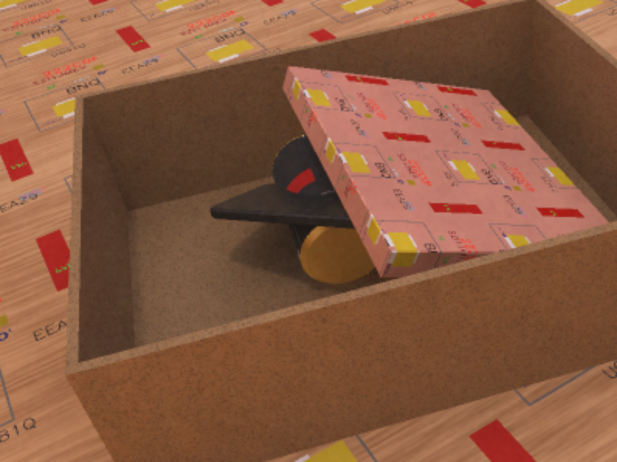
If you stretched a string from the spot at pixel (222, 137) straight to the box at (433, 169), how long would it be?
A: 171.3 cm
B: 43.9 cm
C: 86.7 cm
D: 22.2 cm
D
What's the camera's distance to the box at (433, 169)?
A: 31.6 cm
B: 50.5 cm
B
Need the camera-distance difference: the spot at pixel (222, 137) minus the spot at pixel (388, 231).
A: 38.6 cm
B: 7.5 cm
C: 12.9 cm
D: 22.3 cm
D
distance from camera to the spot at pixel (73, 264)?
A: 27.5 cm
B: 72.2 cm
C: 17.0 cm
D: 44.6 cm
D
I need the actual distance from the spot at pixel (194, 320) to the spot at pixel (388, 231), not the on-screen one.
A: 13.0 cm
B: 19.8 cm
B
